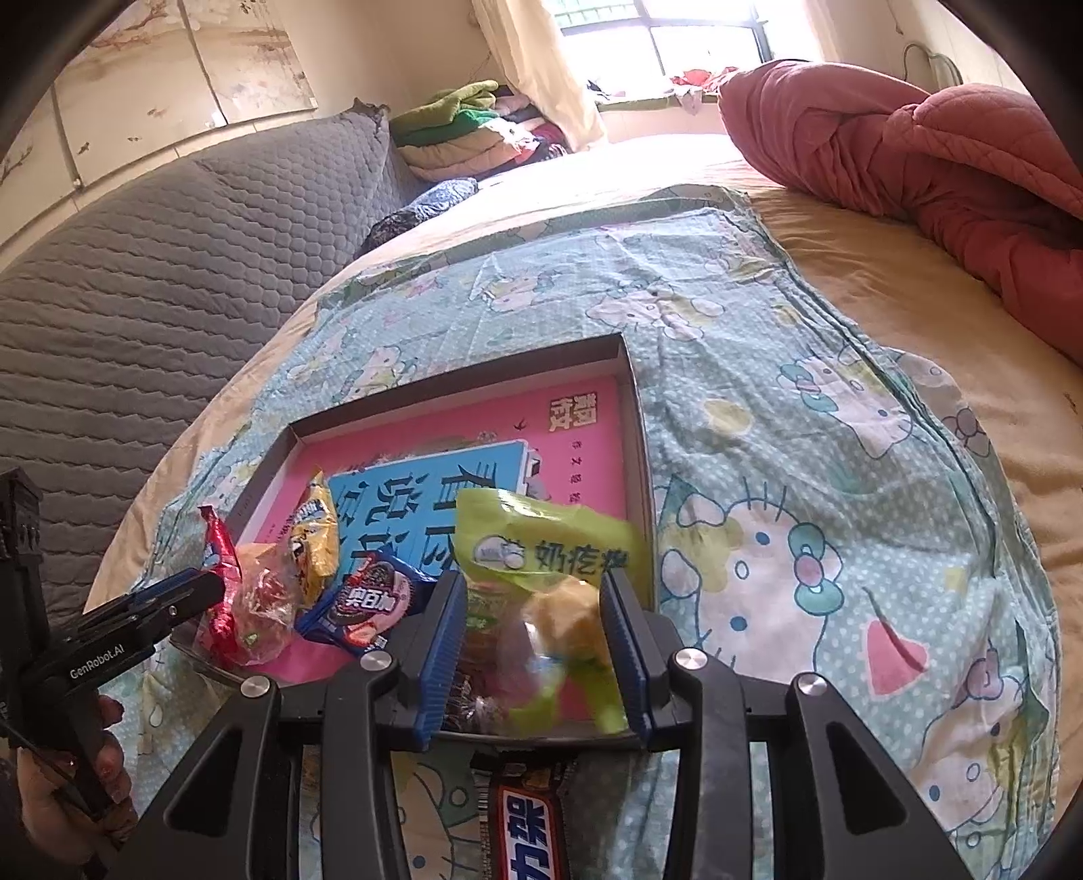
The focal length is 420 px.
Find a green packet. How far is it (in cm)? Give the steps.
Position in the image: (524, 542)
Edge pixels: (455, 530), (650, 563)
Apparent span = sqrt((650 - 455)**2 + (563 - 530)**2) = 198 px
Physical span ~ 6.9 cm
Depth = focal length * physical span / apparent span = 420 * 6.9 / 198 = 14.6 cm
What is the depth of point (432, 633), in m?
0.08
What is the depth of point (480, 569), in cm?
13.7
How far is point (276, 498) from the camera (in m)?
0.30
